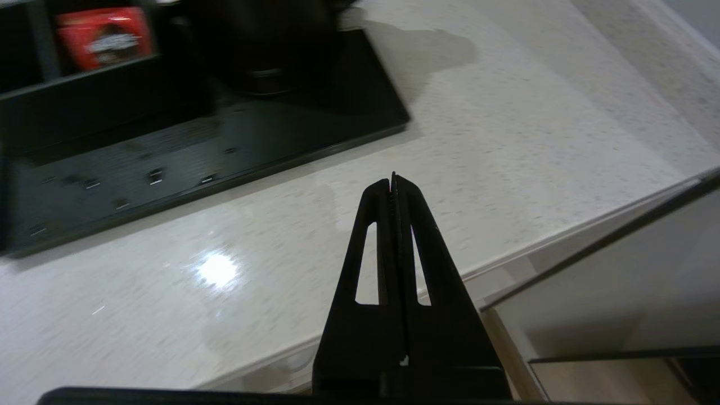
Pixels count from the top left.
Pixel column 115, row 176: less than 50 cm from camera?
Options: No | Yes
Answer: Yes
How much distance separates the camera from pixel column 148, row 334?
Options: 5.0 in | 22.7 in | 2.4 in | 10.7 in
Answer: 10.7 in
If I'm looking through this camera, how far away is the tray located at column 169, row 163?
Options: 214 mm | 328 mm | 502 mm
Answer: 328 mm
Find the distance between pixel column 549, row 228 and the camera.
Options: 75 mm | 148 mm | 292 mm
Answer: 292 mm
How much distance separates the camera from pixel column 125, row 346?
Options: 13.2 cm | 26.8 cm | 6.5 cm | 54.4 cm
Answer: 26.8 cm
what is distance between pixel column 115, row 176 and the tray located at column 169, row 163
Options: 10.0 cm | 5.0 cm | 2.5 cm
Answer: 5.0 cm
